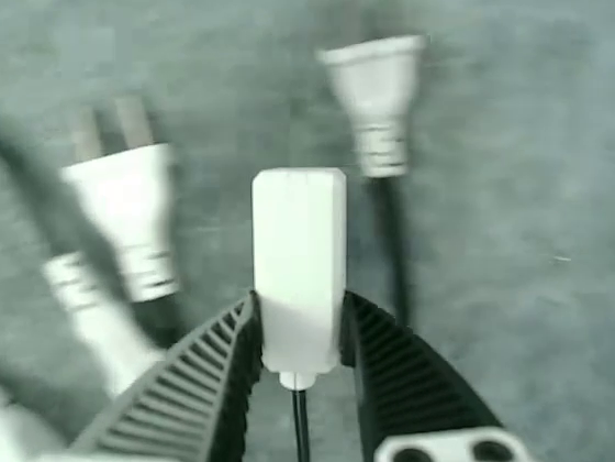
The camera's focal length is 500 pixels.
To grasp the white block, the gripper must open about 0.9 inches.
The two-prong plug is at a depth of 5.1 inches.
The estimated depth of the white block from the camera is 4.6 inches.
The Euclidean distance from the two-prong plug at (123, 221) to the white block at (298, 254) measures 1.9 inches.
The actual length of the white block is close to 2.2 inches.
